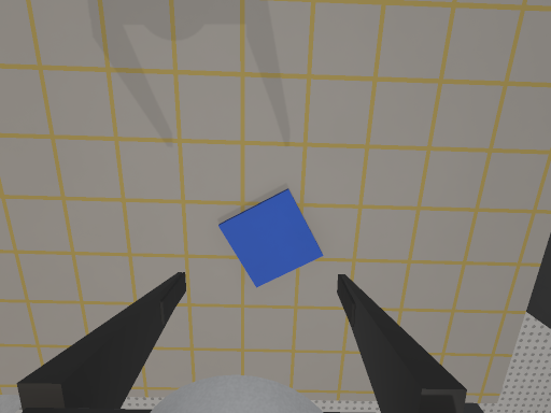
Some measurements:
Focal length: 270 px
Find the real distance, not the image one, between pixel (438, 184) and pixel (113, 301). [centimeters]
That's roughly 36.0 centimeters.
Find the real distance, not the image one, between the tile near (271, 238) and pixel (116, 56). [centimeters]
That's roughly 21.2 centimeters.
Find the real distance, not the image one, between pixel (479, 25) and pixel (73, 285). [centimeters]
That's roughly 46.0 centimeters.
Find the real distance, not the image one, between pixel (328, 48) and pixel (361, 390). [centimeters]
That's roughly 37.8 centimeters.
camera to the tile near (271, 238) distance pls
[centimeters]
About 27.3 centimeters.
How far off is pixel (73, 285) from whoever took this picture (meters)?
0.293 meters from the camera.
